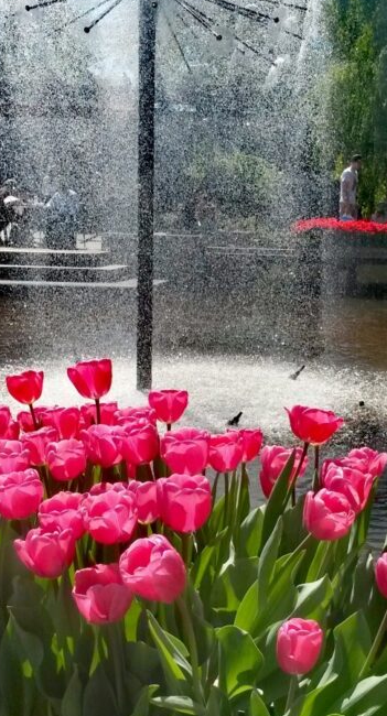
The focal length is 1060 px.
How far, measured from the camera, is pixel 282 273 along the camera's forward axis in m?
16.5

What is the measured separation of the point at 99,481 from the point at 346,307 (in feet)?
41.5

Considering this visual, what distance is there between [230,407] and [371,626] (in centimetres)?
521

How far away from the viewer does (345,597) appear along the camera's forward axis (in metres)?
1.95

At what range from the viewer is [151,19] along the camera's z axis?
7.39 m

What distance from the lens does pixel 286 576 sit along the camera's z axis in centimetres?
180

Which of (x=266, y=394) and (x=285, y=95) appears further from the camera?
(x=285, y=95)

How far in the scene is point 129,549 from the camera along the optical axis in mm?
1550

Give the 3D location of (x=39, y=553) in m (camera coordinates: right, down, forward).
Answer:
(-0.23, 0.29, 1.59)

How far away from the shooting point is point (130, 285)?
14.1 metres

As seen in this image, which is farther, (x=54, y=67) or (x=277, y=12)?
(x=54, y=67)

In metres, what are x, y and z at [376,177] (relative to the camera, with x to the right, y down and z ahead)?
(4.42, -4.36, 25.53)

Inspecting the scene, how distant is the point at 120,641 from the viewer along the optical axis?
165cm

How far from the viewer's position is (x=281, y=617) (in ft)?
5.88

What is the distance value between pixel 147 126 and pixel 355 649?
6.05m

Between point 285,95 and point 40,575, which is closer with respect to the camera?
point 40,575

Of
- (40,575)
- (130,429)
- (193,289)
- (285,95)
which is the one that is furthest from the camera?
(285,95)

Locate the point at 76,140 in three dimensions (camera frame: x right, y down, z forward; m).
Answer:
(-3.10, -5.77, 28.29)

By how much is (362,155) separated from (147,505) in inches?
944

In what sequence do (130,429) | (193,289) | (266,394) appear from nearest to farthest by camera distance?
(130,429) < (266,394) < (193,289)

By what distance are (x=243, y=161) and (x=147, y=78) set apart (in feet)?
84.9

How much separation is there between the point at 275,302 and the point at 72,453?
1299cm

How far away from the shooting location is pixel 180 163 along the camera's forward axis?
106ft
